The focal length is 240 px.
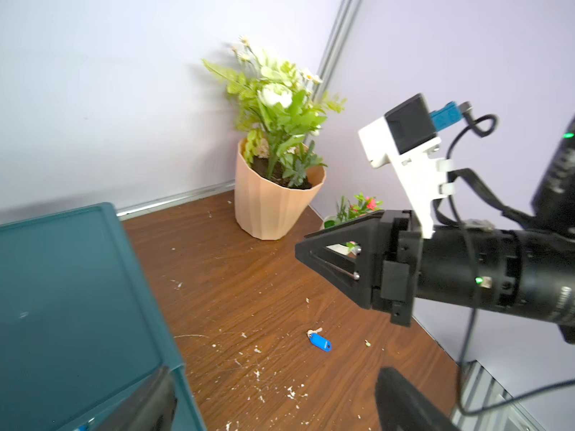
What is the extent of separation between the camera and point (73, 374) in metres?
0.169

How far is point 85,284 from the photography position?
0.693 feet

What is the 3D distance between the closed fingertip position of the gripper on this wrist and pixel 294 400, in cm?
39.7

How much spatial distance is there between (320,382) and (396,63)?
616mm

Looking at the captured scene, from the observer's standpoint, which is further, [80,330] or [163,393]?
[80,330]

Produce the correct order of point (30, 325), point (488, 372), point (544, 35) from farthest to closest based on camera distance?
point (488, 372)
point (544, 35)
point (30, 325)

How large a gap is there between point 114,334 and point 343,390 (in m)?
0.415

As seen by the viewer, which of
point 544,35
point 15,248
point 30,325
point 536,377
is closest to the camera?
point 30,325

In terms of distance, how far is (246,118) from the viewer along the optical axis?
0.476 meters

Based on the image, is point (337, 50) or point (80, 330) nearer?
point (80, 330)

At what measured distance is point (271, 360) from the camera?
431 mm

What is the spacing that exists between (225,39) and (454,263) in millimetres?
468

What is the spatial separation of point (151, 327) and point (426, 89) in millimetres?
599

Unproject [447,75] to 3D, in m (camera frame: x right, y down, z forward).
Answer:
(0.293, -0.241, 0.486)

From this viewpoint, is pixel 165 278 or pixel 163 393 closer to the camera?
pixel 163 393

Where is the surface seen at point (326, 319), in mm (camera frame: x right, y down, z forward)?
(85, 216, 527)

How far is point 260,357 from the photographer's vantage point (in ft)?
1.402

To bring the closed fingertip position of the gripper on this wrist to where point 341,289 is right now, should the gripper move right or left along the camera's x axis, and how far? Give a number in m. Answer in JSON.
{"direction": "right", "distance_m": 0.052}

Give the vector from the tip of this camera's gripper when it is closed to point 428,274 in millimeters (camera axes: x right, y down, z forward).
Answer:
(109, -16, 91)

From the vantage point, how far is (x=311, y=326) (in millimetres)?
504

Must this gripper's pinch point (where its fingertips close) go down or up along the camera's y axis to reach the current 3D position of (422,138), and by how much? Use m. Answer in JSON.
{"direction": "up", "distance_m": 0.107}

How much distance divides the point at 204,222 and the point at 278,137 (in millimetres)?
264

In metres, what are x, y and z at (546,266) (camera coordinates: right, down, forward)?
(0.159, 0.030, 0.157)

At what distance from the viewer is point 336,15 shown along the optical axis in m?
0.559

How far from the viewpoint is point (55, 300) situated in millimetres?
195

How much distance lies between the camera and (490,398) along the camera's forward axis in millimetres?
536

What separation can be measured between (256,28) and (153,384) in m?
0.534
